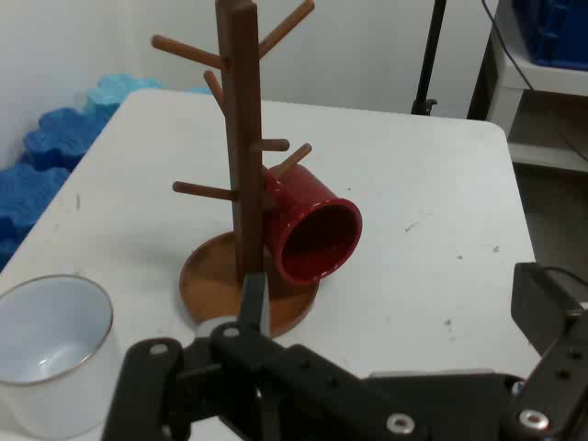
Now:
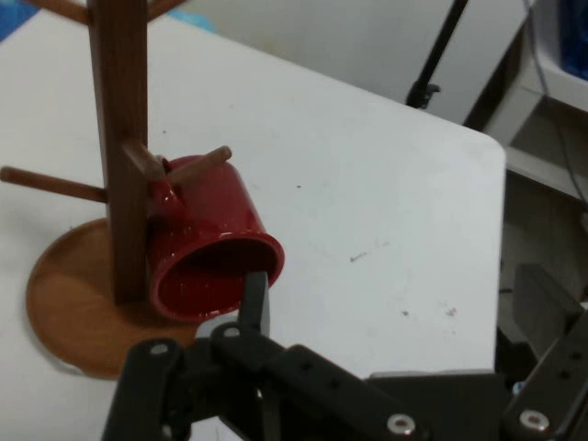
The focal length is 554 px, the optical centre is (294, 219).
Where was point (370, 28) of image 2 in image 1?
[364, 70]
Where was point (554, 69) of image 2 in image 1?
[528, 65]
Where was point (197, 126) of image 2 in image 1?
hidden
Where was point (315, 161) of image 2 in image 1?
[356, 168]
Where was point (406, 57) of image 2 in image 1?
[400, 87]
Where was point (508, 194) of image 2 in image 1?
[521, 187]
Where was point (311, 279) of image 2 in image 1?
[380, 249]
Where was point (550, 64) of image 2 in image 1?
[523, 62]
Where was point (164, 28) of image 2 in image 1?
[211, 101]
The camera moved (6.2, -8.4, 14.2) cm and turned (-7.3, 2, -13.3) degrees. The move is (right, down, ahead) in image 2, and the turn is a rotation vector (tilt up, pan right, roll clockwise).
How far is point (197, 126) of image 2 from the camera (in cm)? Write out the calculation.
Same point in image 1: hidden, so can't triangulate
Depth by eye ≈ 61.1 cm
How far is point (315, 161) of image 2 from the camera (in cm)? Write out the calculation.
Same point in image 1: (356, 168)
Lens distortion: small
With the camera's turn undone = (356, 168) rotated by (7.3, -2, 13.3) degrees = (356, 110)
Disparity in y = 110 − 161 = -51 px
Pixels from centre = 110 − 219 = -109 px
Depth = (focal length × move down − pixels from centre × move ahead) / disparity = (554 × (-8.4) − (-109) × 14.2) / (-51) = (-4653.6 − (-1547.8)) / (-51) = -3105.8 / (-51) = 60.9 cm
